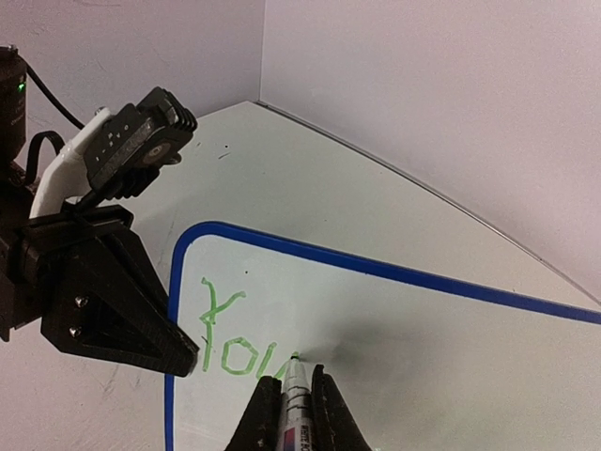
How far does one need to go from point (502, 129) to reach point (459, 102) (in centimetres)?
7.9

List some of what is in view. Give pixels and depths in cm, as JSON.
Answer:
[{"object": "whiteboard", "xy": [432, 367], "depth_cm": 12.5}, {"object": "marker", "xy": [298, 403], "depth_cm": 7.6}]

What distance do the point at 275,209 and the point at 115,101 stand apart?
33.9 centimetres

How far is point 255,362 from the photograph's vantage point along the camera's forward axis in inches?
5.57

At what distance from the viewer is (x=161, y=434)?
0.723 feet

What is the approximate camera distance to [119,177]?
0.131 m

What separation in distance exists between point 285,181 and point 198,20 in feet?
1.143

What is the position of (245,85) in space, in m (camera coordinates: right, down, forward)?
(-0.108, -0.313, 0.676)

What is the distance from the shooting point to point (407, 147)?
53.9 centimetres

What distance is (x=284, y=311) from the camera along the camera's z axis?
0.135 metres

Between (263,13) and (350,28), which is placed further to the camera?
(263,13)

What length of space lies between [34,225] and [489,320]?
0.210 meters

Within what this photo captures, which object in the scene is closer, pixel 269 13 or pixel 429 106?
pixel 429 106

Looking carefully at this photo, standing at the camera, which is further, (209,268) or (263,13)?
(263,13)

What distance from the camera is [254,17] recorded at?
0.578 meters

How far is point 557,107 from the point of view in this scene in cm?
32.6

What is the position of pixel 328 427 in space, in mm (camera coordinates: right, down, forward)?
(8, 46, 63)

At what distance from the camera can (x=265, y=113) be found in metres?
0.649
